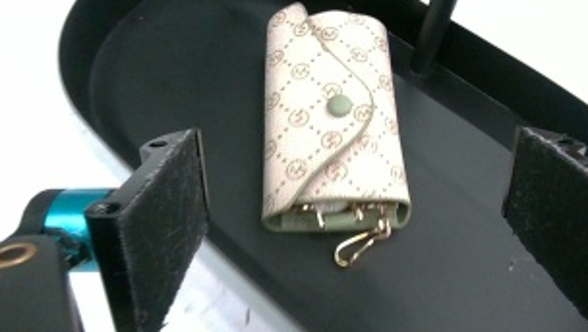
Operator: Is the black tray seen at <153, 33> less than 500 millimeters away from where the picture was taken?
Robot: Yes.
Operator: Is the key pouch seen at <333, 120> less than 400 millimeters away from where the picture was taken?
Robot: Yes.
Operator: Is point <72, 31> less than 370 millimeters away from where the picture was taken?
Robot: Yes.
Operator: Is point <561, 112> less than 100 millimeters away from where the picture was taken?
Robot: No.
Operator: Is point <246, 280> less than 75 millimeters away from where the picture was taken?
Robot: No.
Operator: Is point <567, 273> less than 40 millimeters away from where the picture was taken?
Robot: No.
